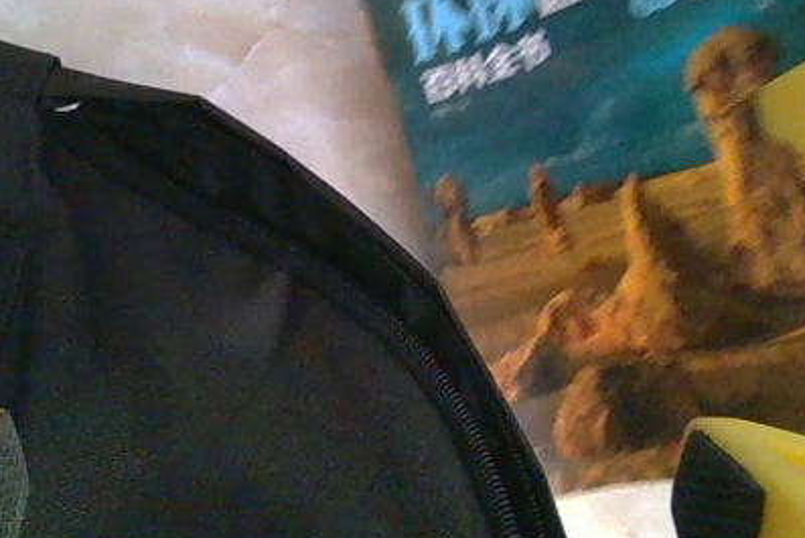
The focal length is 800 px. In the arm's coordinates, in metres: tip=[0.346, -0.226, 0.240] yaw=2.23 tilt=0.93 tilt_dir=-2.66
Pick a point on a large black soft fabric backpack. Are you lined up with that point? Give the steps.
Large black soft fabric backpack: at (270, 439)
Where the gripper would land if it went straight down: (233, 505)
Gap right in the picture ≈ 0.009 m
Gap up in the picture ≈ 0.017 m
Picture right, in the arm's axes = (cos(yaw), sin(yaw)) = (cos(2.23), sin(2.23)) = (-0.612, 0.790)
Picture up, in the arm's axes = (-sin(yaw), cos(yaw)) = (-0.790, -0.612)
Move = gap right · picture right + gap up · picture up = 0.009 · (-0.612, 0.790) + 0.017 · (-0.790, -0.612) = (-0.019, -0.003) m
New position = tip + move = (0.346, -0.226) + (-0.019, -0.003) = (0.327, -0.229) m
Length of the move = √((-0.019)² + (-0.003)²) = 0.019 m
Lined up (within 0.02 m)? 0.019 < 0.02, so yes
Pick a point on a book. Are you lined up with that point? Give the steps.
Book: at (676, 246)
Where the gripper would land if it went straight down: (233, 505)
Gap right in the picture ≈ 0.148 m
Gap up in the picture ≈ 0.085 m
Picture right, in the arm's axes = (cos(yaw), sin(yaw)) = (cos(2.23), sin(2.23)) = (-0.612, 0.790)
Picture up, in the arm's axes = (-sin(yaw), cos(yaw)) = (-0.790, -0.612)
Move = gap right · picture right + gap up · picture up = 0.148 · (-0.612, 0.790) + 0.085 · (-0.790, -0.612) = (-0.158, 0.065) m
New position = tip + move = (0.346, -0.226) + (-0.158, 0.065) = (0.188, -0.161) m
Length of the move = √((-0.158)² + 0.065²) = 0.171 m
Lined up (within 0.02 m)? 0.171 ≥ 0.02, so no
